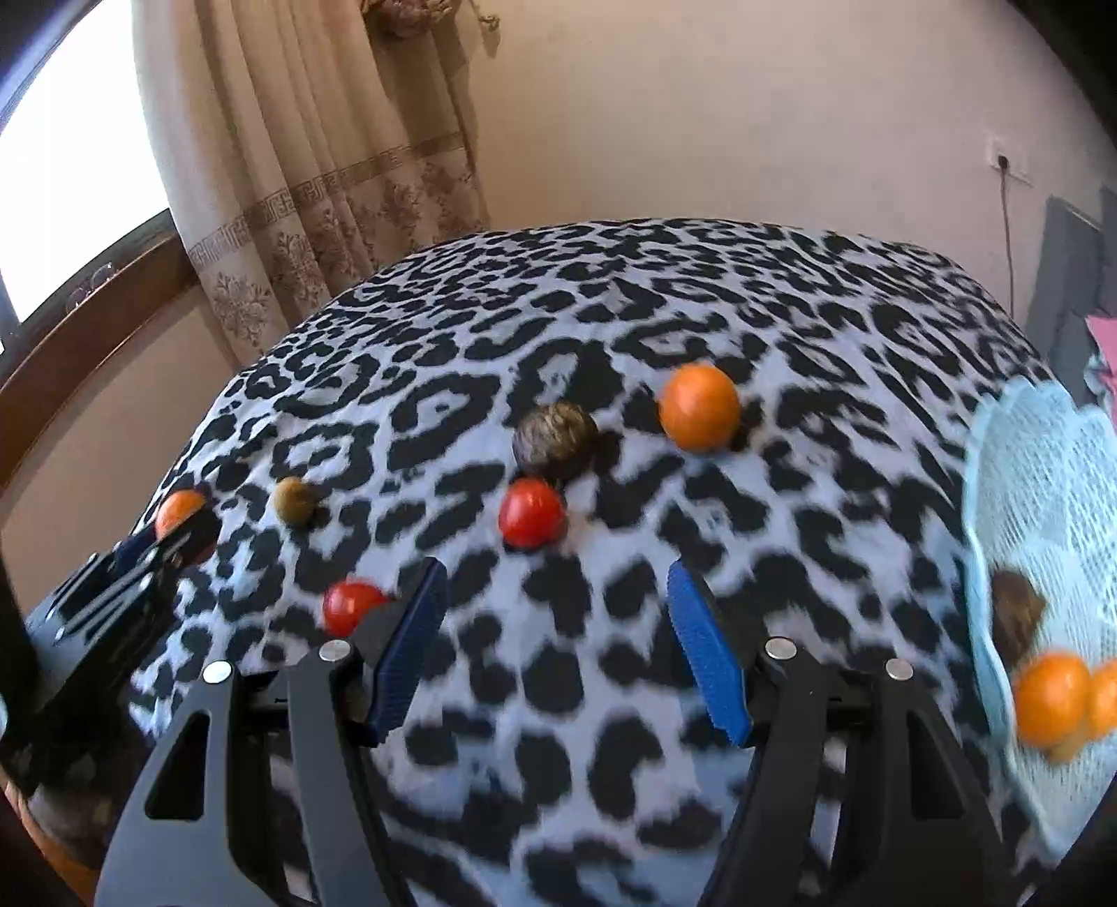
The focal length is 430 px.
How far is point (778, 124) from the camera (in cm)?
67.9
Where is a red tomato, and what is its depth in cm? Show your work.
Pixel: (533, 518)
Opposite edges: (531, 478), (531, 548)
Apparent size = 548 − 478 = 70 px
Real size ≈ 2.8 cm
Depth = focal length × real size / apparent size = 430 × 2.8 / 70 = 17.2 cm
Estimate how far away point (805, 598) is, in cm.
13.6
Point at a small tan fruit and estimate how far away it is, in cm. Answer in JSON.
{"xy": [292, 499], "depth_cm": 20.5}
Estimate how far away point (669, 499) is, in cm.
18.1
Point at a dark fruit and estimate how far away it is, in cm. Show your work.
Pixel: (556, 436)
Opposite edges: (515, 431), (593, 448)
Apparent size = √((593 − 515)² + (448 − 431)²) = 80 px
Real size ≈ 3.8 cm
Depth = focal length × real size / apparent size = 430 × 3.8 / 80 = 20.4 cm
